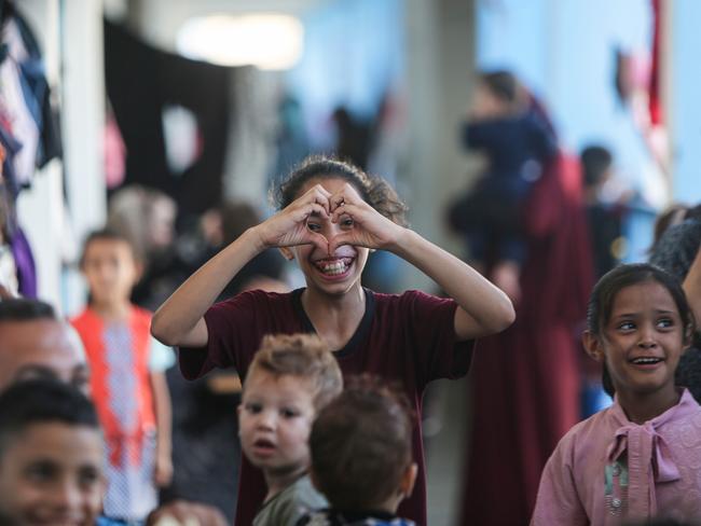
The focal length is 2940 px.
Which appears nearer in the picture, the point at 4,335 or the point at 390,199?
the point at 4,335

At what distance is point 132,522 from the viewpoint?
11006 millimetres

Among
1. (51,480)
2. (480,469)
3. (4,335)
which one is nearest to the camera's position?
(51,480)

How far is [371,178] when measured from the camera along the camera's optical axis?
7363 millimetres

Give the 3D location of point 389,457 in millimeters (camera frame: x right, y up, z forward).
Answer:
(74, -366, 5520)

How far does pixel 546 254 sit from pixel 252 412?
29.3 feet

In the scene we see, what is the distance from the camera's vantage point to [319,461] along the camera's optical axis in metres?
5.53

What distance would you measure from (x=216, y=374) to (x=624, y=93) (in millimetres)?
3364

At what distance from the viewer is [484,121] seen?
15.8 m

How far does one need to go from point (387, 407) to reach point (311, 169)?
61.9 inches

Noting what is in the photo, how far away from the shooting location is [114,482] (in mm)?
11438

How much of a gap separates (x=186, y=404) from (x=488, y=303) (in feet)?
19.2

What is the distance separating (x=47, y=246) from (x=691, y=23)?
262 cm

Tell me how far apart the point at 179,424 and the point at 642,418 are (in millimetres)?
5554

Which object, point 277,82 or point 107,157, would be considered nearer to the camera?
point 107,157

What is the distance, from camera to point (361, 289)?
7.05 m

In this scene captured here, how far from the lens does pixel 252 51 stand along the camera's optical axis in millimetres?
31125

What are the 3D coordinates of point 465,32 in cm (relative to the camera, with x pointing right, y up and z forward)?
(106, 212, 2709)

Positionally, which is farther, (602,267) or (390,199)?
(602,267)

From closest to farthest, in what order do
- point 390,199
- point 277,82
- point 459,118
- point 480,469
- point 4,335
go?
point 4,335 → point 390,199 → point 480,469 → point 277,82 → point 459,118

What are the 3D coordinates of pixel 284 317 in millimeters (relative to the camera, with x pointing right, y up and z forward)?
(-158, -130, 6992)

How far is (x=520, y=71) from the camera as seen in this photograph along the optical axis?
18362 millimetres

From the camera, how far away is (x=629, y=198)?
15.5m
